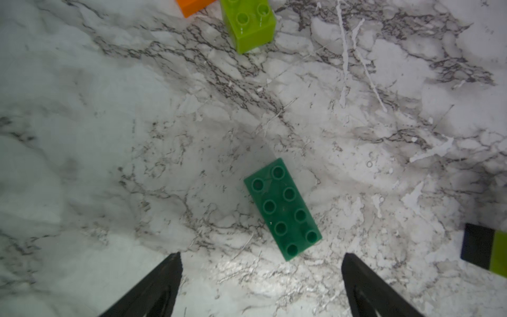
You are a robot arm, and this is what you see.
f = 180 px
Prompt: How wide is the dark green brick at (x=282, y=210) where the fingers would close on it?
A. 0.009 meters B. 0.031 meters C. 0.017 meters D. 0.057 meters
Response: B

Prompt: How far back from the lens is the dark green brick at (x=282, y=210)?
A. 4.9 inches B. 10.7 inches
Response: A

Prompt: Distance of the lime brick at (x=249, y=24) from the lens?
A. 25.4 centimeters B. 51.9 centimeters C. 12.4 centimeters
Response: C

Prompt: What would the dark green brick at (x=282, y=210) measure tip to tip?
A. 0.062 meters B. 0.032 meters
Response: A

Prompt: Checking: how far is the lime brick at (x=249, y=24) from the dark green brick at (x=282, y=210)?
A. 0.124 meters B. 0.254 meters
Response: A

